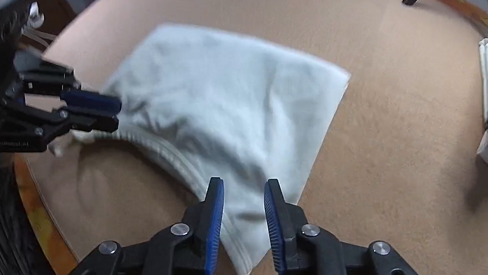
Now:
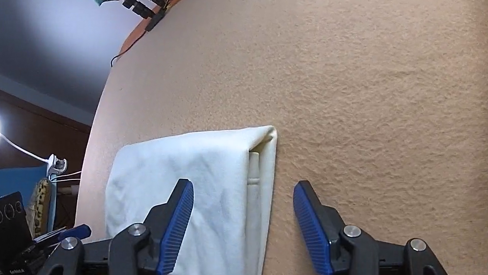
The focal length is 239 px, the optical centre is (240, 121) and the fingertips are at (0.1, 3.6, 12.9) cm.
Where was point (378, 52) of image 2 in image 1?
[416, 82]
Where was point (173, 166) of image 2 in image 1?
[266, 59]
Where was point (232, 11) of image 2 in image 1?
out of view
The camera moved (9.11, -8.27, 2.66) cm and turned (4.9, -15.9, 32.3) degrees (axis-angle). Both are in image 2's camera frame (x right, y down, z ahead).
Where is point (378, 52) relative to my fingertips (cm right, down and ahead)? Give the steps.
Match in image 1: (416, 82)
Lens distortion: too large to triangulate
Depth by eye ≈ 11.0 cm
Right of the camera ≈ 7.5 cm
Down from the camera ≈ -3.7 cm
Offset = (right, down, depth) - fingertips = (7.5, -3.7, 11.0) - (0.1, 3.6, 12.9) = (7.4, -7.3, -1.9) cm
Between the fingers? no
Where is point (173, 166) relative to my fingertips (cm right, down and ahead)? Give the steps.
Match in image 1: (266, 59)
Lens distortion: small
Without the rotation = (266, 59) rotated by (-4.9, 15.9, -32.3) degrees = (298, 54)
Shift in x = 298 - 173 = 125 px
Pixels from centre = 298 - 240 = 58 px
Depth = (focal length · move right - pixels from centre · move ahead) / shift = (239 · 9.11 - 58 · 2.66) / 125 = (2177.29 - 154.28) / 125 = 2023.01 / 125 = 16.2 cm
Right of the camera ≈ -4.7 cm
Down from the camera ≈ 3.2 cm
Offset = (right, down, depth) - fingertips = (-4.7, 3.2, 16.2) - (0.1, 3.6, 12.9) = (-4.8, -0.4, 3.3) cm
Between the fingers? no
